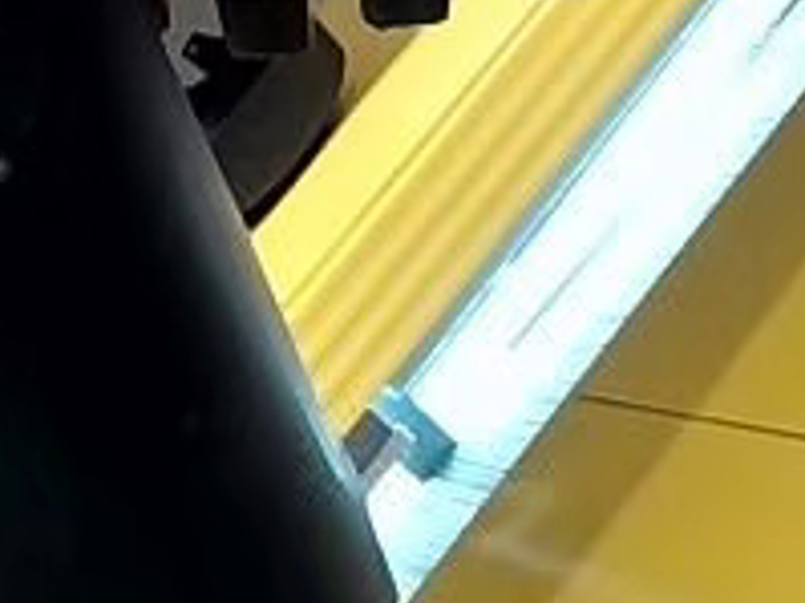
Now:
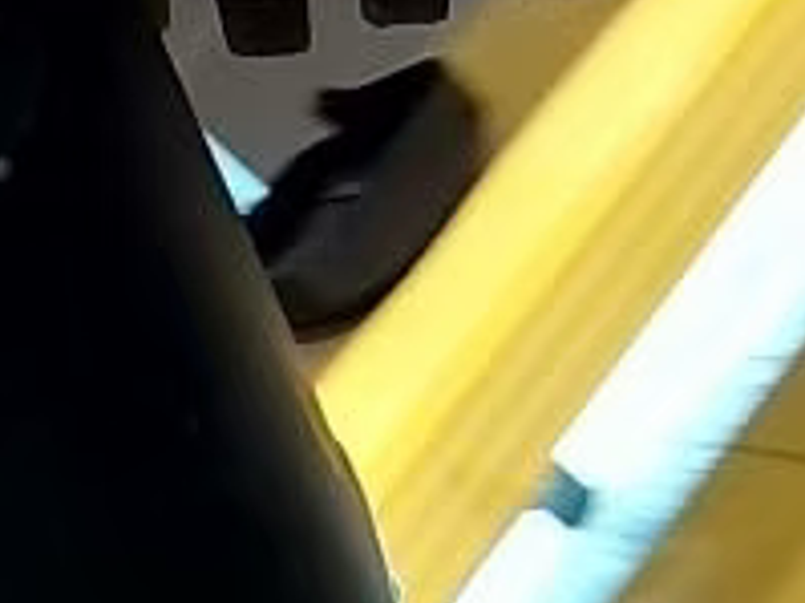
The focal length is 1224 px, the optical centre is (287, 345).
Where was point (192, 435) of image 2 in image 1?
on the gripper
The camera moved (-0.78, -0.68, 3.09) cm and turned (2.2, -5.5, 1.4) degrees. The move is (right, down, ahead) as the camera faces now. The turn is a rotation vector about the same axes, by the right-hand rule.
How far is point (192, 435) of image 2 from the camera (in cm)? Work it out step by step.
Match in image 1: it moves with the camera, so can't triangulate
Depth by eye: about 7.0 cm
